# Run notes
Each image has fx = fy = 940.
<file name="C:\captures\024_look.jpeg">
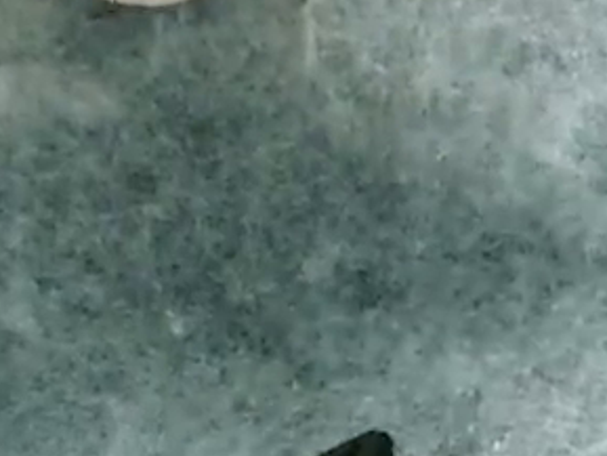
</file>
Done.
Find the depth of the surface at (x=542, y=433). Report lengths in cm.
15.4 centimetres

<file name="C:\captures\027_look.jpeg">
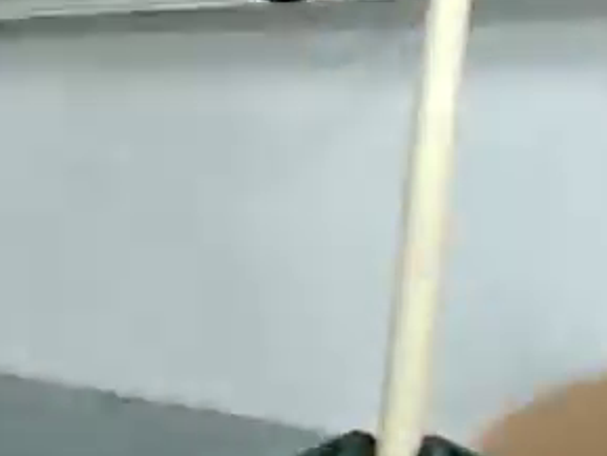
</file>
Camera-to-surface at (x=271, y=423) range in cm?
54.3 centimetres

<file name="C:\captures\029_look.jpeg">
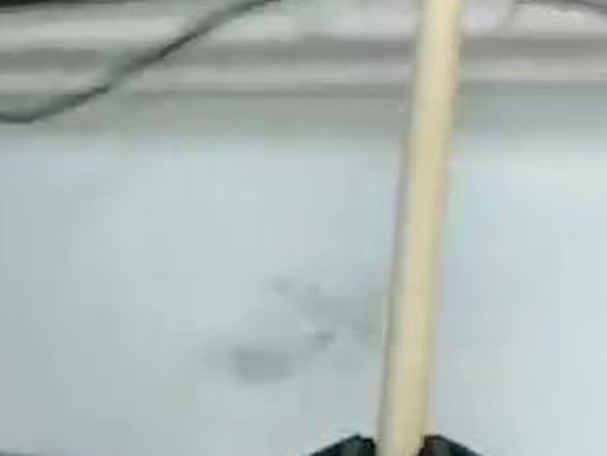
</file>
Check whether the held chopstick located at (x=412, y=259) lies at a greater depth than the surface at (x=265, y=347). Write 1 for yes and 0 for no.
0

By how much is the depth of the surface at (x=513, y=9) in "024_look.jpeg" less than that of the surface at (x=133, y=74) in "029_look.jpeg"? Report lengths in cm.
21.4 centimetres

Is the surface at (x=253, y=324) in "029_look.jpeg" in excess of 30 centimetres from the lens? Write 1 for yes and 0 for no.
1

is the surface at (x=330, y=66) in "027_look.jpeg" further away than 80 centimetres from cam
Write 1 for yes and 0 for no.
0

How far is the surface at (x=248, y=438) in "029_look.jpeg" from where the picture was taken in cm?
50.3 centimetres

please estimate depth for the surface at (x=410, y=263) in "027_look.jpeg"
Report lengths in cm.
12.7 centimetres

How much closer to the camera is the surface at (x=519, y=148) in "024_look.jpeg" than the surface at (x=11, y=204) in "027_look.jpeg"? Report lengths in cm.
46.6 centimetres

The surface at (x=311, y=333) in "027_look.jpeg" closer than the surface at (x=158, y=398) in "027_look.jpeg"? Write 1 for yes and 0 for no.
1

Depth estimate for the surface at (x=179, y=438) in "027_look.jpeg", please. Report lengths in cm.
54.6 centimetres

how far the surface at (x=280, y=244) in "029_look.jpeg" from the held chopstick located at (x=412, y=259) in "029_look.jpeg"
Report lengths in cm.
29.1 centimetres

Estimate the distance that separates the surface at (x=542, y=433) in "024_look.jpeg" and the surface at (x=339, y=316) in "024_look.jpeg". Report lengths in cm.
4.0 centimetres

